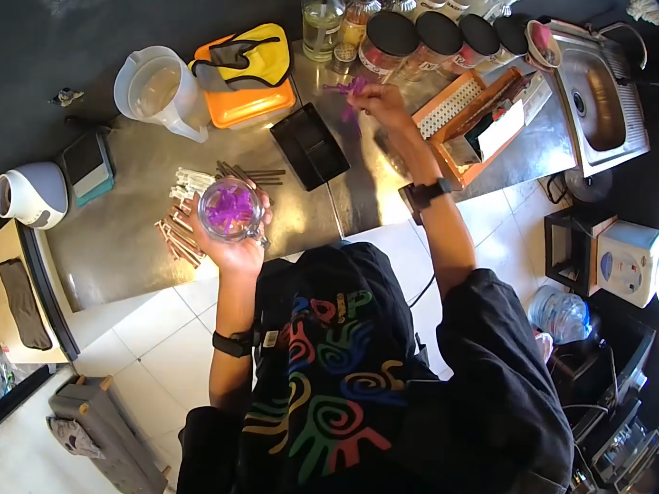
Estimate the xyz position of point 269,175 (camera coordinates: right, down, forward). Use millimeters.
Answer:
(-123, -150, 591)

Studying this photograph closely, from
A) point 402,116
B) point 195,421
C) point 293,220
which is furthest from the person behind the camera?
point 293,220

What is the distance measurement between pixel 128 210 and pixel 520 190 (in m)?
1.867

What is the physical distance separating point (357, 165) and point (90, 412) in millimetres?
2001

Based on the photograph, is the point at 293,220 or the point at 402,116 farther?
the point at 293,220

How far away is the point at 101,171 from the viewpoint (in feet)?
1.663

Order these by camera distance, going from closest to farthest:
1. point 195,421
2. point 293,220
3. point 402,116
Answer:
1. point 195,421
2. point 402,116
3. point 293,220

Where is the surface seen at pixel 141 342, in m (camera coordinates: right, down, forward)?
(-1.090, 0.584, 1.400)

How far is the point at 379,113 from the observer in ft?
1.328

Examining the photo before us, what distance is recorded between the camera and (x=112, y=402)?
1407 millimetres

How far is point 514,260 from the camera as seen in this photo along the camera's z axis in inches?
60.33

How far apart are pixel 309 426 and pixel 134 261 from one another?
1.991 feet

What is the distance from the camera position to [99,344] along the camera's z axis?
1381 millimetres

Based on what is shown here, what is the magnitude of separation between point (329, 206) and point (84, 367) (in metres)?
2.282

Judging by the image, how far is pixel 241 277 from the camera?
35.0 centimetres

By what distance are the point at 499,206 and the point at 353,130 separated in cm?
125.7

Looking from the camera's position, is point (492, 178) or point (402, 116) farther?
point (492, 178)

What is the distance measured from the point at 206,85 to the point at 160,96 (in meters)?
0.125

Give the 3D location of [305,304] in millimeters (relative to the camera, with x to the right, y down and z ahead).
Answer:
(-35, 86, 432)

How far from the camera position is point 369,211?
61.9 centimetres

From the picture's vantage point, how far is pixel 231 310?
356 mm

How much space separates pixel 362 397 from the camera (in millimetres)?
269

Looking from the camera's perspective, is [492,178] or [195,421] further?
[492,178]
